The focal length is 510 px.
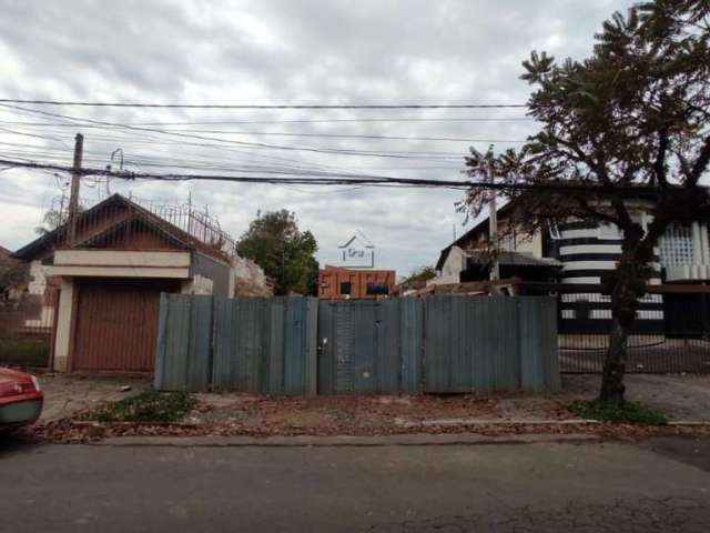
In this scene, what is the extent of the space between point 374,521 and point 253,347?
6.90m

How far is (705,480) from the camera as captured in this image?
18.5 ft

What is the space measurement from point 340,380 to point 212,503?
19.8ft

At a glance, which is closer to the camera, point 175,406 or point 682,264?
point 175,406

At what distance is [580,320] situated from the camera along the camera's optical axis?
1759 cm

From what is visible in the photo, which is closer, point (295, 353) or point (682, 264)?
point (295, 353)

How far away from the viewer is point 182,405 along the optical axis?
30.1 ft

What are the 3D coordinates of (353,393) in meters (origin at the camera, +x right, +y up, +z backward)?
(-0.03, -2.66, -10.64)

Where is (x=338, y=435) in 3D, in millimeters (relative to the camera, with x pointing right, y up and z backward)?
(-249, -2614, -7840)

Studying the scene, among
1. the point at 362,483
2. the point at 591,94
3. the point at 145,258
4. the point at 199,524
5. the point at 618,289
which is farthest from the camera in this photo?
the point at 145,258

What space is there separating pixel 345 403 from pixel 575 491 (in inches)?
211

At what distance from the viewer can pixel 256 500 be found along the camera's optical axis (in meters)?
4.89

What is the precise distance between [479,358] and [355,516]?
6853 millimetres

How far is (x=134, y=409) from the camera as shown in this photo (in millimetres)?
8859

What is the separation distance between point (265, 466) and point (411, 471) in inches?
68.8

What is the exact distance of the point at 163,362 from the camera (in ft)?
35.3

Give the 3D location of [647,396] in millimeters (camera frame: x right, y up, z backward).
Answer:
(6050, -2698, -10500)

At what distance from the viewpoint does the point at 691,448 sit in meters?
7.21

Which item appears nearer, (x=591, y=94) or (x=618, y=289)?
(x=591, y=94)

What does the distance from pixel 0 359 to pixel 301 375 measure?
342 inches

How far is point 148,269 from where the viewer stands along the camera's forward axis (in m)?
13.1

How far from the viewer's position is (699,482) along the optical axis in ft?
18.2

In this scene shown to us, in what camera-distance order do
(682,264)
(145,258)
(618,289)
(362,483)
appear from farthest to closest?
(682,264)
(145,258)
(618,289)
(362,483)
